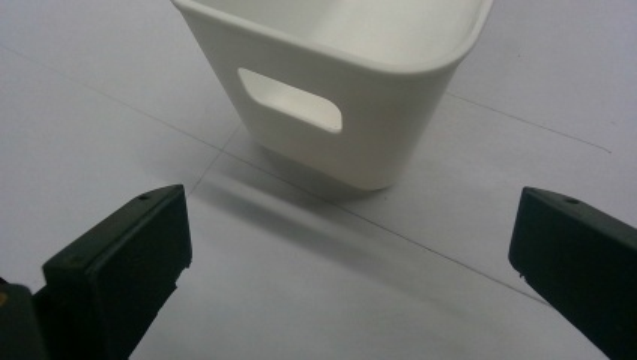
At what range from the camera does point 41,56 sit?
225 mm

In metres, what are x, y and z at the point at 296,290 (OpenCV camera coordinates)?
(-0.010, 0.052, 0.154)

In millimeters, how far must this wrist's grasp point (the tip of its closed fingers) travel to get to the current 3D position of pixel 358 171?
36

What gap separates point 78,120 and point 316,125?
167 mm

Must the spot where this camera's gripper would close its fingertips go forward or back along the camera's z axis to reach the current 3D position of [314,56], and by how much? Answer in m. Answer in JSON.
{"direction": "back", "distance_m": 0.027}

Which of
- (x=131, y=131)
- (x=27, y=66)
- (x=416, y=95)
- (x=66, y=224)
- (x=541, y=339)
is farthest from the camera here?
(x=27, y=66)

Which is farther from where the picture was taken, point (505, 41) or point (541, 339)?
point (505, 41)

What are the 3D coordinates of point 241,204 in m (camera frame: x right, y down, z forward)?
(-0.040, 0.013, 0.172)

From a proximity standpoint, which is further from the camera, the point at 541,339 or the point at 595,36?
the point at 595,36

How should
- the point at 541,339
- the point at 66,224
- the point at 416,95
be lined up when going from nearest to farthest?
the point at 416,95 → the point at 541,339 → the point at 66,224

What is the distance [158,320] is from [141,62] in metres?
0.17

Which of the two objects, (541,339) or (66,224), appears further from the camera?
(66,224)

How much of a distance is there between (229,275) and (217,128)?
8.6cm

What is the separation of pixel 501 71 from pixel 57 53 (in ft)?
0.97

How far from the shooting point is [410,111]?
0.311 feet

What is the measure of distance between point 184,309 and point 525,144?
0.20 metres

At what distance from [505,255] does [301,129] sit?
11.4 cm

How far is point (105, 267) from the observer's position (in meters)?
0.06

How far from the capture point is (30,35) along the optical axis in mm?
234

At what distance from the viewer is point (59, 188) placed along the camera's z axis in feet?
0.60

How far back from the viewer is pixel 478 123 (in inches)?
7.30

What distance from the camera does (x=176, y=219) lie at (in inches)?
3.32

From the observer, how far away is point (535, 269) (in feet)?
0.28

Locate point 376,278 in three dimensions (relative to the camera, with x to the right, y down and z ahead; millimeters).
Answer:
(28, 47, 154)

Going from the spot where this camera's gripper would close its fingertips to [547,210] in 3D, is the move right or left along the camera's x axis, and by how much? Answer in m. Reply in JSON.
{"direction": "right", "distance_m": 0.047}

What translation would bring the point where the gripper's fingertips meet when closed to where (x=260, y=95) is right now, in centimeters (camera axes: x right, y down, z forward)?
(-3.2, -4.0, 1.8)

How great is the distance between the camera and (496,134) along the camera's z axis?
0.18 metres
